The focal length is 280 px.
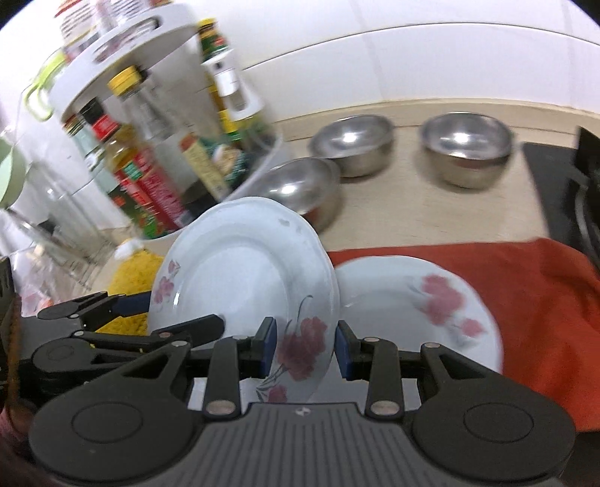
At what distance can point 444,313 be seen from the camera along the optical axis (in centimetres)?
18.9

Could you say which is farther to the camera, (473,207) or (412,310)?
(473,207)

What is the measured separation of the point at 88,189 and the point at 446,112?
0.705 meters

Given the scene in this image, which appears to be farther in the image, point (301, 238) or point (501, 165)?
point (501, 165)

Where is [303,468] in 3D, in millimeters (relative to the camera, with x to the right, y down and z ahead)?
(0, 37, 39)

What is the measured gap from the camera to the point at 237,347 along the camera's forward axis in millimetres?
90

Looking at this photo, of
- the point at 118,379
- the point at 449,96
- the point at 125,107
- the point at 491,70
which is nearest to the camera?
the point at 118,379

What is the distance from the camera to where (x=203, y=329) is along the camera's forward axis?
16.3 cm

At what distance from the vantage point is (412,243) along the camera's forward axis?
263mm

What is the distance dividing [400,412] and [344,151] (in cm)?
36.2

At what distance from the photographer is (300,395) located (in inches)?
4.91

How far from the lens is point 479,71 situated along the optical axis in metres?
0.285

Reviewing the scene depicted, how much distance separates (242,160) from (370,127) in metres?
0.186

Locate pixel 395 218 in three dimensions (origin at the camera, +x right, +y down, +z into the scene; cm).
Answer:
(9.9, -4.4, 29.1)

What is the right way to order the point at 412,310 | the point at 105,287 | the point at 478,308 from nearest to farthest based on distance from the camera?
the point at 478,308 < the point at 412,310 < the point at 105,287

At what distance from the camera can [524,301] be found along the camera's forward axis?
0.171 metres

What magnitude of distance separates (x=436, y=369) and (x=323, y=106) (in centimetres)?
48.3

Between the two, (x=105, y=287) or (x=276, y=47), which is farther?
(x=105, y=287)

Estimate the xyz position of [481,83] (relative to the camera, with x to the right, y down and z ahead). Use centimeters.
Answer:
(26.9, -26.7, 29.9)

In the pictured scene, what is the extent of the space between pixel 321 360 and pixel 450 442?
0.087 meters

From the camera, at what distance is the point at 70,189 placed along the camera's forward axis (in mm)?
432

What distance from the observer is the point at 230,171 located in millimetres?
359

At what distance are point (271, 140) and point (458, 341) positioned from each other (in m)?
0.365
